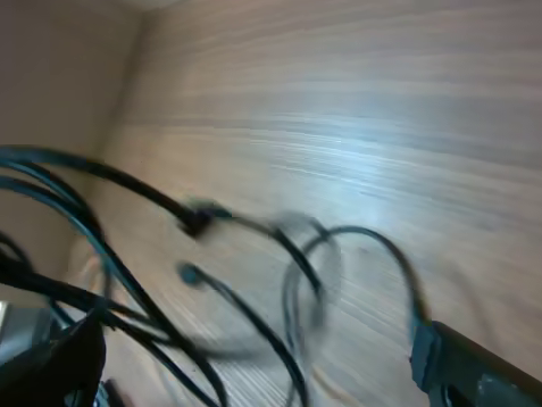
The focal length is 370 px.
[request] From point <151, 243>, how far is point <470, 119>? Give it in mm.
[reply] Around 527 mm.
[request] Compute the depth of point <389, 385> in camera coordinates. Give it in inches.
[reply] Approximately 12.4 in.
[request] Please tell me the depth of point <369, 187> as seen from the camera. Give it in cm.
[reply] About 36.8 cm.
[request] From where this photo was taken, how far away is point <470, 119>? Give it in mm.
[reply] Point <470, 119> sits about 313 mm away.
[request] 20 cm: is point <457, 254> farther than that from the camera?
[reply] Yes
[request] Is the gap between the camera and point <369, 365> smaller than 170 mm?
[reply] No
